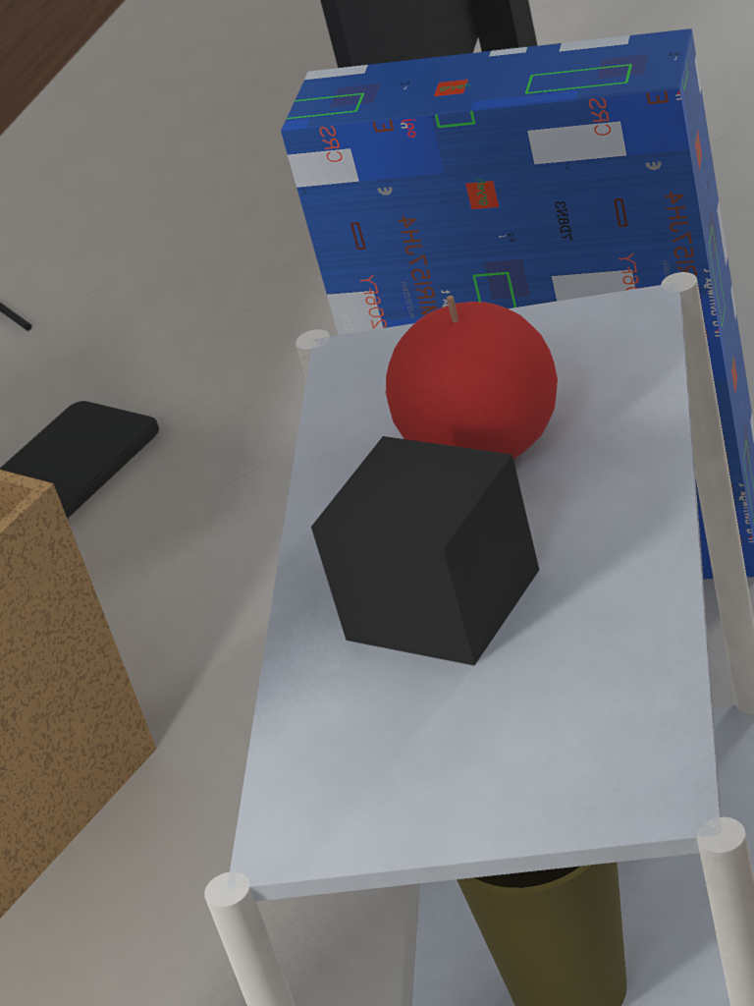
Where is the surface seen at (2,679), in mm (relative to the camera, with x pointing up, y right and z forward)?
(-81, -172, 1042)

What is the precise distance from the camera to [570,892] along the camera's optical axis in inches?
34.42

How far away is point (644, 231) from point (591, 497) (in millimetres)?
240

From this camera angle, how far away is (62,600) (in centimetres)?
106.5

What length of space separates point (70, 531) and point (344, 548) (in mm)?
326

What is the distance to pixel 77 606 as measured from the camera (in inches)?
42.30

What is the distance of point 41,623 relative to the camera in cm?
105.7

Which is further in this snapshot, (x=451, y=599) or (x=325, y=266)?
(x=325, y=266)

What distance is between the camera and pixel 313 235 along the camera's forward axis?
1068mm

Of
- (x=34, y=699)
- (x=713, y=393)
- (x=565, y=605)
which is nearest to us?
(x=565, y=605)

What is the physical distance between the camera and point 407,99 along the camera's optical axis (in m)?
1.030

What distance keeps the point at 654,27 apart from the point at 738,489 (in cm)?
63.5

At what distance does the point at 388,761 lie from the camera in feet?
2.428

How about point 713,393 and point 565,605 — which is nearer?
point 565,605

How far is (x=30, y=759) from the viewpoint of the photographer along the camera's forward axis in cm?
106.9

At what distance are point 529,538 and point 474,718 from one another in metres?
0.076

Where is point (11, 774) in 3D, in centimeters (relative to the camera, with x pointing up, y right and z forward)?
(-12.6, -17.0, 106.0)

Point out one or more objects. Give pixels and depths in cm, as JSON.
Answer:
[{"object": "block", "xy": [427, 548], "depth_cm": 74.2}]
